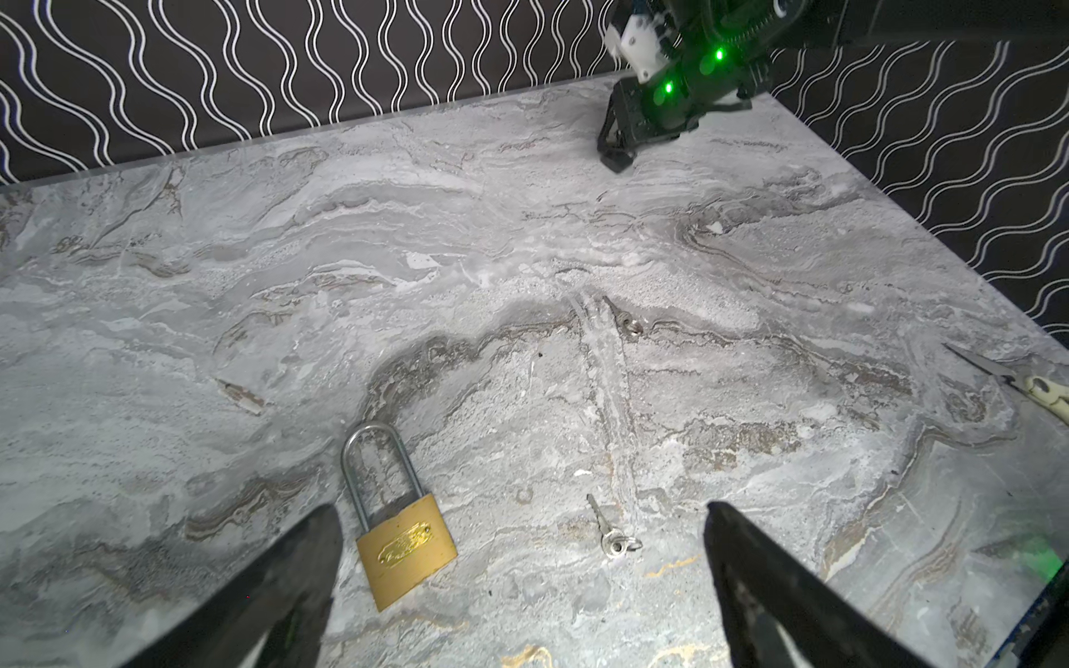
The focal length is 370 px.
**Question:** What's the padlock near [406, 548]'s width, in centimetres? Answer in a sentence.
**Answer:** From the image, the width of the padlock near [406, 548] is estimated at 5.3 cm.

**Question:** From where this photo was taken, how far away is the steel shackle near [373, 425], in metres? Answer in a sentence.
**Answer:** Looking through the camera, the steel shackle near [373, 425] is about 0.299 m away.

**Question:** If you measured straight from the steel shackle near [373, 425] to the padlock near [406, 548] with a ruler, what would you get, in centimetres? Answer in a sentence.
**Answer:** Between the steel shackle near [373, 425] and the padlock near [406, 548], the distance is 8.9 cm.

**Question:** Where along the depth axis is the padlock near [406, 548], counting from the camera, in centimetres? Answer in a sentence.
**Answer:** Relative to the camera, the padlock near [406, 548] sits at a depth of 25.8 cm.

